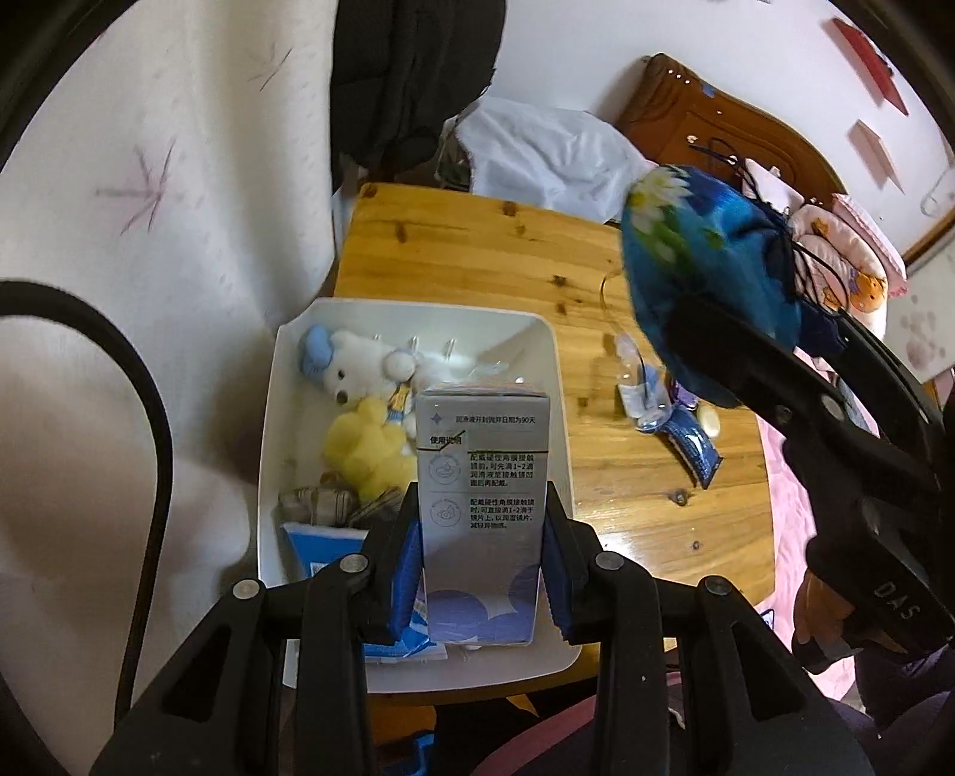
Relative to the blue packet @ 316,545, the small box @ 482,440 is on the right in the image.
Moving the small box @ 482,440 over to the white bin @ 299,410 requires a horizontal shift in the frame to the left.
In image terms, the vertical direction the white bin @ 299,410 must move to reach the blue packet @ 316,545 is down.
